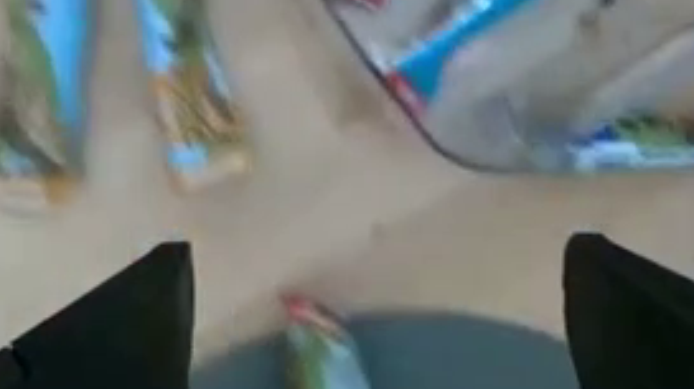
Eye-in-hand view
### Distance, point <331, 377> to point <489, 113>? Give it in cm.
About 13.8 cm.

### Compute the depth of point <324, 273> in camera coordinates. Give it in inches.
About 14.8 in.

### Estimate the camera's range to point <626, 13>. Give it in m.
About 0.394 m.

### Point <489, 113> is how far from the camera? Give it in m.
About 0.383 m.

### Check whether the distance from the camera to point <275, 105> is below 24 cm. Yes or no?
No.

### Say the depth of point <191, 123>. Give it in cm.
About 33.4 cm.

